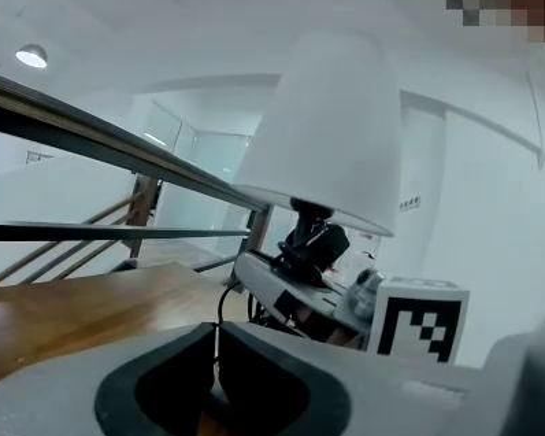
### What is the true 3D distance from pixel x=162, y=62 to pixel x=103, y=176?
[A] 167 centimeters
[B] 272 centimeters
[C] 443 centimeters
[A]

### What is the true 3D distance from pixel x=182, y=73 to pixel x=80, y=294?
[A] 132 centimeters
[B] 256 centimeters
[B]

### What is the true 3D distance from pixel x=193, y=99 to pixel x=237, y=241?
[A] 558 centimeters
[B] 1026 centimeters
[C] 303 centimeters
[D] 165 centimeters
[C]

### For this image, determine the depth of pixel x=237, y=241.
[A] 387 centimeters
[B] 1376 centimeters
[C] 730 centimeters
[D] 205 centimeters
[A]

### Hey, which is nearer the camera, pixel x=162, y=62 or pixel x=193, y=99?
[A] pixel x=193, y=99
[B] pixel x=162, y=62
[B]

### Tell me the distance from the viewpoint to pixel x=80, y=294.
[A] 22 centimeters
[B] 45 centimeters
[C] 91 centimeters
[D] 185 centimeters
[A]

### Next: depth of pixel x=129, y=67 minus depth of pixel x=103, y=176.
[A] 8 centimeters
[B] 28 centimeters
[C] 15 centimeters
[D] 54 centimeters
[D]

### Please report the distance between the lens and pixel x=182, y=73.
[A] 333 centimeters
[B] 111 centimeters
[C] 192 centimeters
[C]

